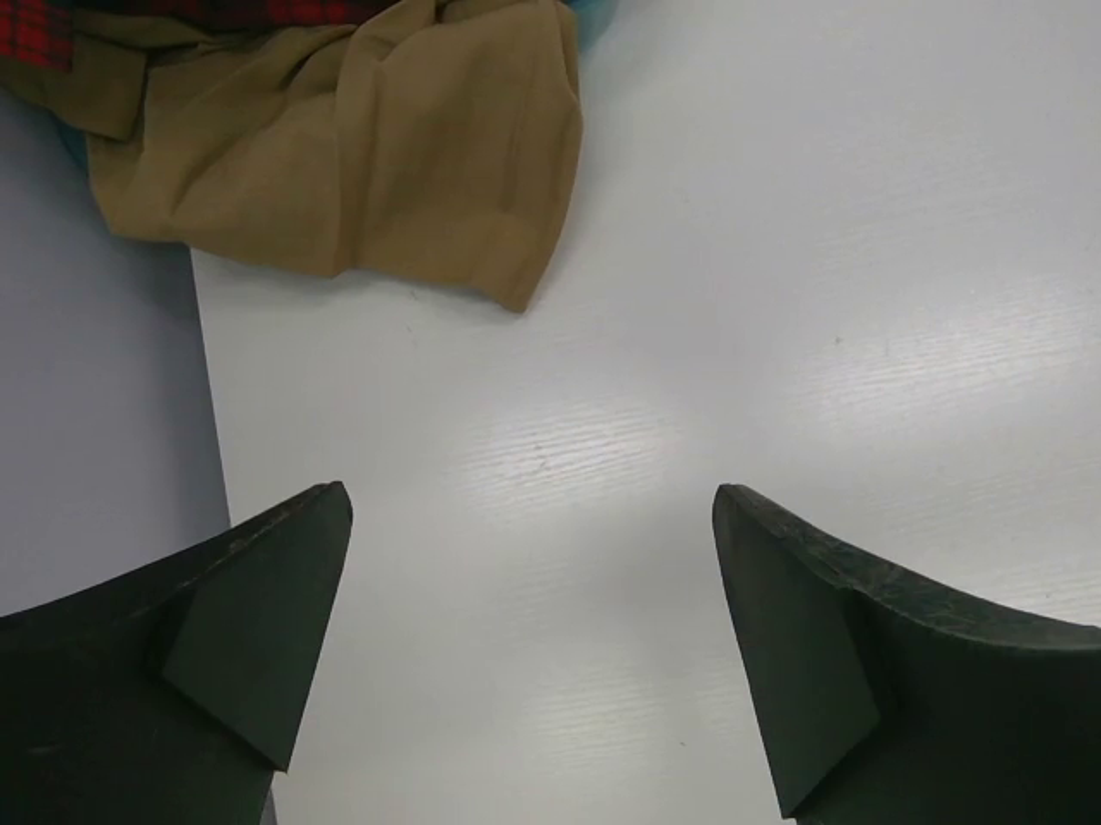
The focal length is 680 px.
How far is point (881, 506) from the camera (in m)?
0.384
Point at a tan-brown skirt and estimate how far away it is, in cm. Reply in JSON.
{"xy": [381, 155], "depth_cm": 36.0}
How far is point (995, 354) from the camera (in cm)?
38.3
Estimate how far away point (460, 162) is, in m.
0.376
